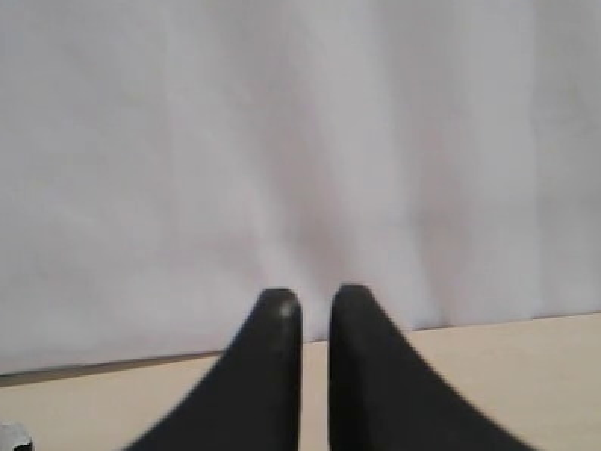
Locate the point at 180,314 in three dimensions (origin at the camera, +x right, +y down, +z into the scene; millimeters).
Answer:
(-115, 85, 725)

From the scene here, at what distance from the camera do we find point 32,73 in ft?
2.134

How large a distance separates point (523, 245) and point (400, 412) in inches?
25.60

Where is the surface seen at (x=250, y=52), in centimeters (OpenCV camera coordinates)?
(-4.4, -15.1, 64.2)

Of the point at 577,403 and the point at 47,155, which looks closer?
the point at 577,403

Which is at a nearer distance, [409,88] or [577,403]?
[577,403]

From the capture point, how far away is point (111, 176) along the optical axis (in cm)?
68.1

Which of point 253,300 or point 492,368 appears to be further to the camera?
point 253,300

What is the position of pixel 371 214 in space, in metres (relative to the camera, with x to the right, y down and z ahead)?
(0.066, -0.011, 0.691)

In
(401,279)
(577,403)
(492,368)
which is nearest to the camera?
(577,403)

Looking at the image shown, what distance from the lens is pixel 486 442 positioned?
7.4 cm

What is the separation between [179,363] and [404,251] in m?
0.240

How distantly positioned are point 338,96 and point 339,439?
0.570 meters

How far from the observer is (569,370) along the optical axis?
2.037ft

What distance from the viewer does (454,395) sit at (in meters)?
0.085

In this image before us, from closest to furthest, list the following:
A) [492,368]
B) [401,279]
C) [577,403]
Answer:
[577,403] < [492,368] < [401,279]

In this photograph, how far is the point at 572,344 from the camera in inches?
26.02

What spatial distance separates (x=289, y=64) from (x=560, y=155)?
0.255 m

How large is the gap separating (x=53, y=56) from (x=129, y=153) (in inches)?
4.20

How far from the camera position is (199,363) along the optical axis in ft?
2.366

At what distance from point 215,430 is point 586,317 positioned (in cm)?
69.1

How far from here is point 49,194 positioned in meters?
0.687

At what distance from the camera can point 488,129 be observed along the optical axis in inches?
26.09
